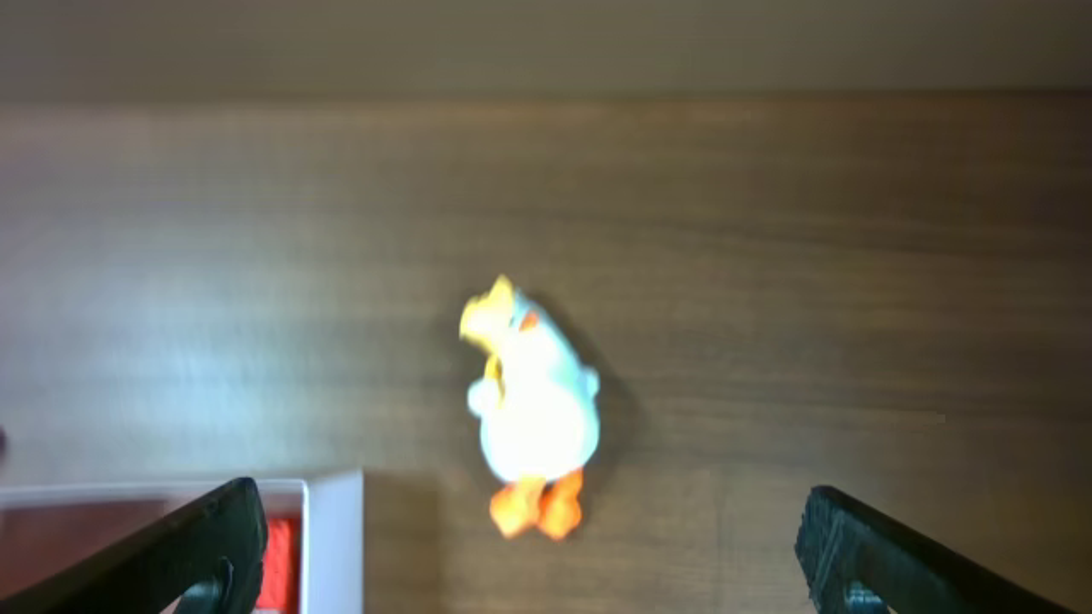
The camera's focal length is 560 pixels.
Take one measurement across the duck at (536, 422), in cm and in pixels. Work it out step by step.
Physical size ≈ 16.4 cm
Opposite edges: (521, 292), (551, 537)
Size in pixels = sqrt((551 - 521)^2 + (537 - 292)^2) = 247 px
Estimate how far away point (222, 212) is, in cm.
43.8
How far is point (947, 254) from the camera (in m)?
0.416
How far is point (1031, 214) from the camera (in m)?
0.421
